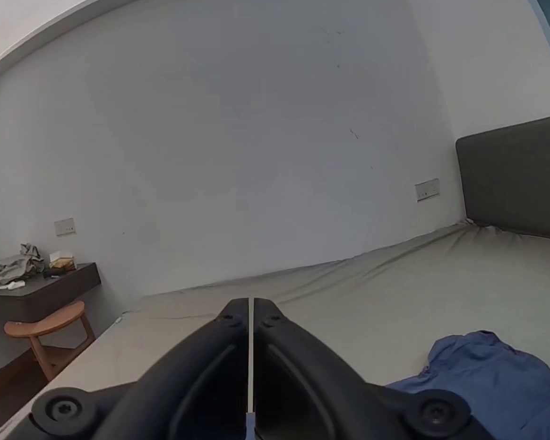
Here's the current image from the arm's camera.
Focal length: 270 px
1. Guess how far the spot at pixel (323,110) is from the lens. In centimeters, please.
133.7 centimeters
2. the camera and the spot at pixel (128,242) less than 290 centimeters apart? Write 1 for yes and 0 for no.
1
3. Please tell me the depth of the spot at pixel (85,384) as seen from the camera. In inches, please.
24.0 inches
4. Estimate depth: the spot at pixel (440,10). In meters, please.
1.037 meters
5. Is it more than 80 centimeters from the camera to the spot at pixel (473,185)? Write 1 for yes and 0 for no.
1
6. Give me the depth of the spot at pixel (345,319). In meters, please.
0.857 meters
